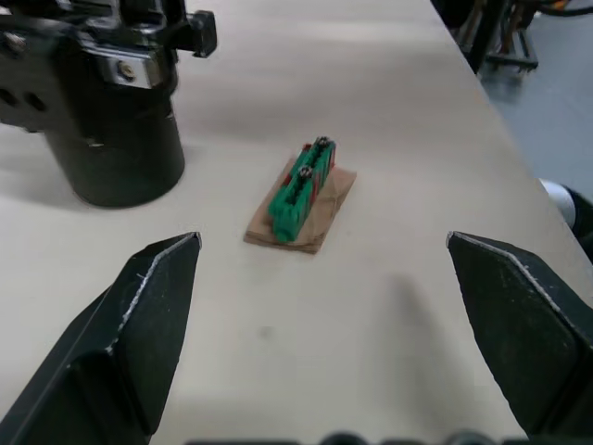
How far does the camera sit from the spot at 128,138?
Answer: 0.124 meters
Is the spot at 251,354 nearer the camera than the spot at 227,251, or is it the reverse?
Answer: the spot at 251,354
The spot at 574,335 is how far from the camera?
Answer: 0.058 meters
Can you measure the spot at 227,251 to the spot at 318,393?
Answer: 0.056 meters
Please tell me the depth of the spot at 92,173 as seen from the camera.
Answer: 0.132 meters
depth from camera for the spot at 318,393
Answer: 0.096 meters
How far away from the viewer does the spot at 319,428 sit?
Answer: 0.090 meters
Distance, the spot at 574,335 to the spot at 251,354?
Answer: 0.075 meters
